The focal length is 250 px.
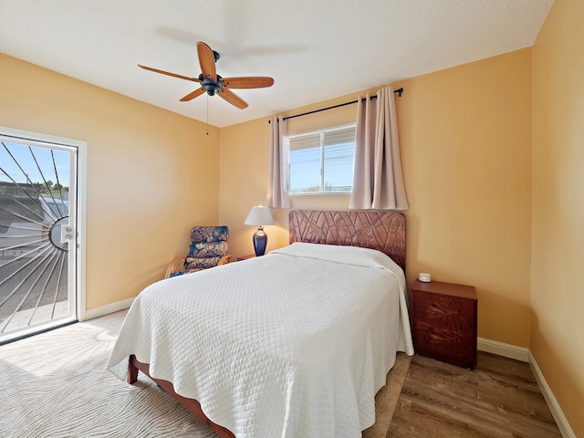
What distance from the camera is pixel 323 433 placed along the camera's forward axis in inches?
38.8

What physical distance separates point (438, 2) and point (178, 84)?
263 cm

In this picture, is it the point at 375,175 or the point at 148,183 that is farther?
the point at 148,183

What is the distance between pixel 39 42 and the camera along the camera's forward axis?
85.4 inches

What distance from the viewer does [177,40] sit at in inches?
84.6

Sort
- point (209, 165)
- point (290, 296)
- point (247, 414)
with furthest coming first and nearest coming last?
1. point (209, 165)
2. point (290, 296)
3. point (247, 414)

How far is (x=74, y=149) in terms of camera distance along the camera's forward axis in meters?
2.86

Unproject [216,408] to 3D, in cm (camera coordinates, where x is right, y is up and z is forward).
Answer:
(-38, -95, 124)

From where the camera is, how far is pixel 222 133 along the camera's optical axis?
4508mm

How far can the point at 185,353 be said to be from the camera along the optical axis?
1406 millimetres

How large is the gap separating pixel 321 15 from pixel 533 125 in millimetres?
2039

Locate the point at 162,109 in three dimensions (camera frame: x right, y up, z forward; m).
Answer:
(-1.90, 1.62, 3.64)

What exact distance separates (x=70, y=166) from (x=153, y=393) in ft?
8.80

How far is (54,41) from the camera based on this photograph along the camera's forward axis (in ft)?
7.08

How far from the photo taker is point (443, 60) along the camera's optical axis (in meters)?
2.41

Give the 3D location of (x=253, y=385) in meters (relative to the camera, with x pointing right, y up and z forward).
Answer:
(-0.17, -0.75, 1.11)

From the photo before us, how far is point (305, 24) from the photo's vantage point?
195 centimetres

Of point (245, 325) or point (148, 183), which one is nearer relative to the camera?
point (245, 325)

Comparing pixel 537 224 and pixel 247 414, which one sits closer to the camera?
pixel 247 414

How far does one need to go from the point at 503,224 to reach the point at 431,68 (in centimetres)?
170

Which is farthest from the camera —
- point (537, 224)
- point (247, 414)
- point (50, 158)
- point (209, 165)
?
point (209, 165)

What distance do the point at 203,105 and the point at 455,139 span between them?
317 centimetres

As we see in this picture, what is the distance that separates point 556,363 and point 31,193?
483 cm
